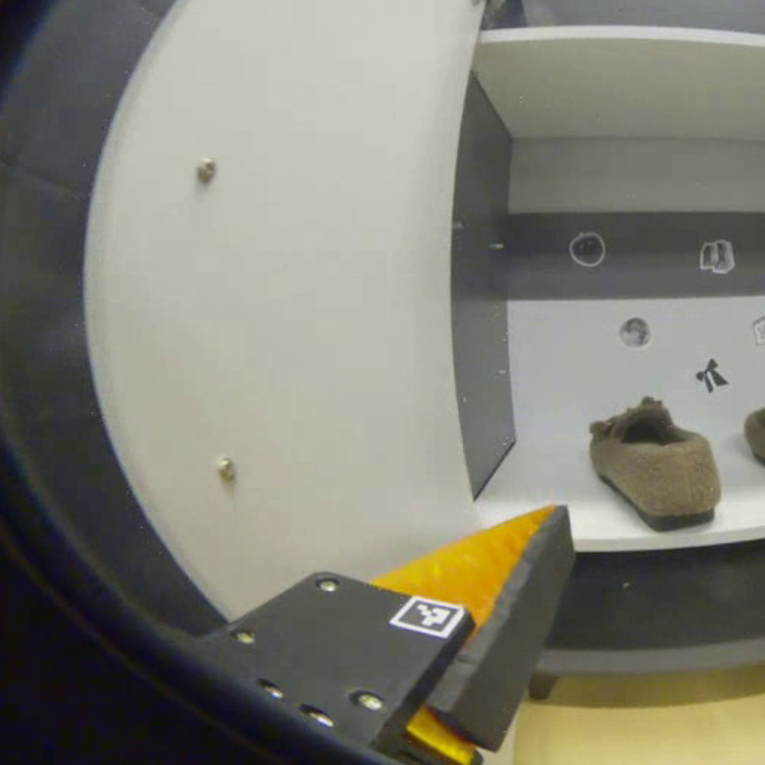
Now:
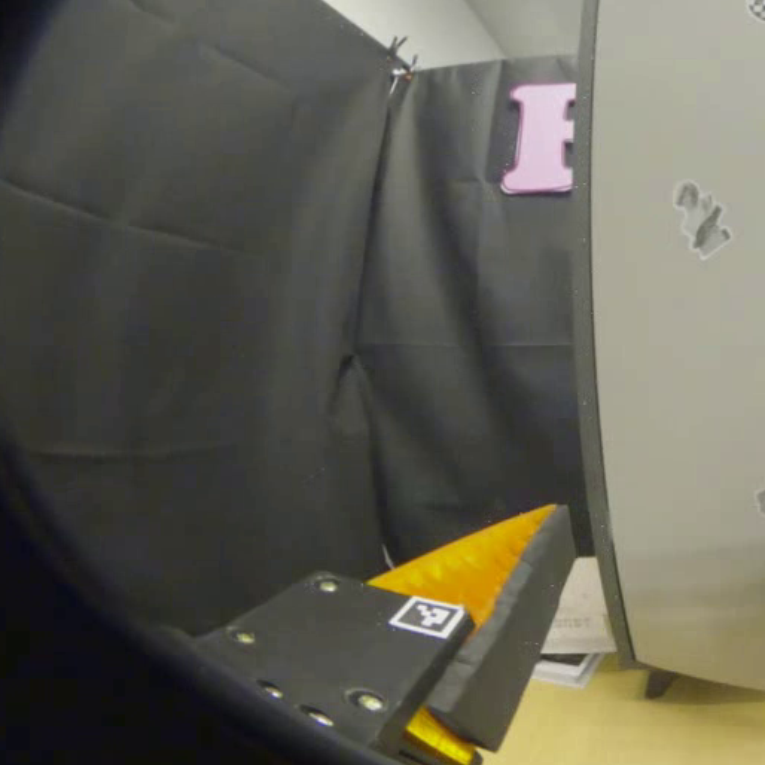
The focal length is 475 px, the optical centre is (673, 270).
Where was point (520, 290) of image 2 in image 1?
hidden
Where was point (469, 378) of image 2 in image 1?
hidden
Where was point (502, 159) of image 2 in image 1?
hidden
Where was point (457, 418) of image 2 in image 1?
hidden
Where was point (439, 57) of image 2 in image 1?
hidden
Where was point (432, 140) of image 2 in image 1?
hidden
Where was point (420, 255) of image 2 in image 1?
hidden
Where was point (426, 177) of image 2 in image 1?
hidden
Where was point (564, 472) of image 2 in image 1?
hidden
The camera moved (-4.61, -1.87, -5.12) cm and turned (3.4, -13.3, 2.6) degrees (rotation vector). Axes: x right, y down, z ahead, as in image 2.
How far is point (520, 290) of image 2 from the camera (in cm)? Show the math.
Match in image 1: hidden, so can't triangulate
Depth by eye ~ 96.4 cm
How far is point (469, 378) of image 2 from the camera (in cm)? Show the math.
Match in image 1: hidden, so can't triangulate
Depth by eye ~ 91.5 cm
